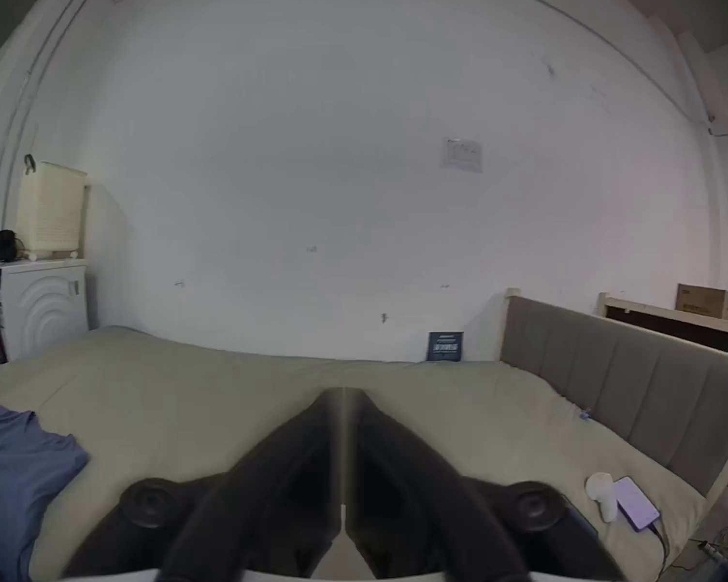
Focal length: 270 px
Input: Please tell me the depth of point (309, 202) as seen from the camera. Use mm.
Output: Point (309, 202) appears at a camera distance of 1124 millimetres.
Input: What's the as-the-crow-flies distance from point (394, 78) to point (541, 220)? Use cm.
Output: The real-world distance between point (394, 78) and point (541, 220) is approximately 105.7 centimetres.
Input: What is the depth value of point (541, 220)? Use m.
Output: Point (541, 220) has a depth from the camera of 1.249 metres.
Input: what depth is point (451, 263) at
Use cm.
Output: Looking through the camera, point (451, 263) is about 122.3 centimetres away.
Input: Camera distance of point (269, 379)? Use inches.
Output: The distance between the lens and point (269, 379) is 34.6 inches.
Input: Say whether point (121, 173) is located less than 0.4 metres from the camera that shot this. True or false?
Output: False
